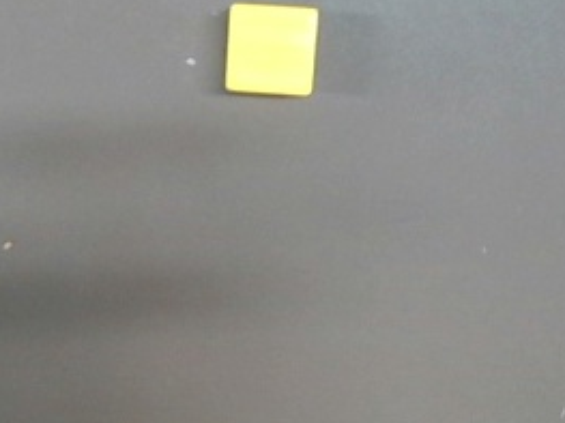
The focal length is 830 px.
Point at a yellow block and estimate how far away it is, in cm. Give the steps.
Pixel: (271, 39)
Edges: (269, 92), (274, 4)
Size in the image = √((274 − 269)² + (92 − 4)²) = 88 px
Physical size ≈ 4.9 cm
Depth = focal length × physical size / size in the image = 830 × 4.9 / 88 = 46.2 cm
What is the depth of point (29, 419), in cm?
58.2
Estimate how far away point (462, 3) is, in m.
0.509
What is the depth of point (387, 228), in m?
0.542
